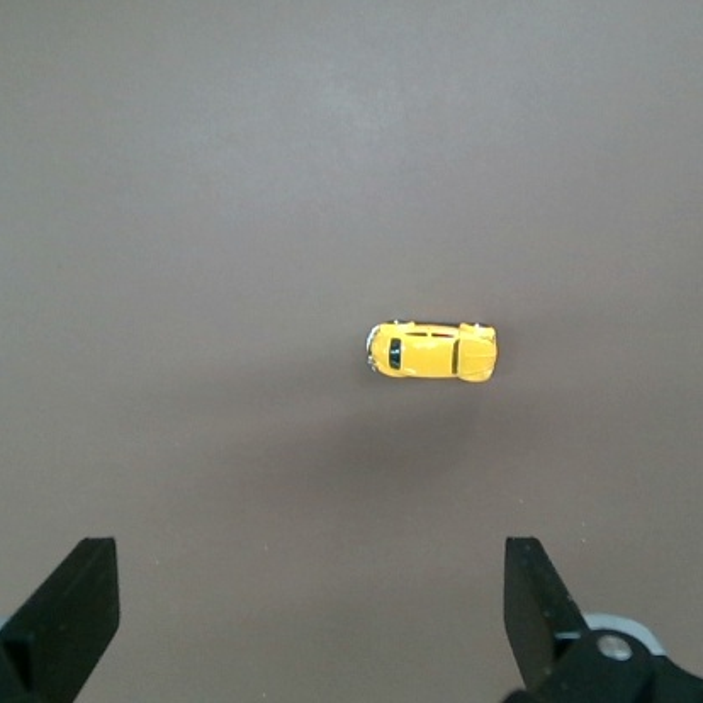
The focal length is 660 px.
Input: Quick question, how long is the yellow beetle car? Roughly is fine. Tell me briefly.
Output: 4 inches, roughly.
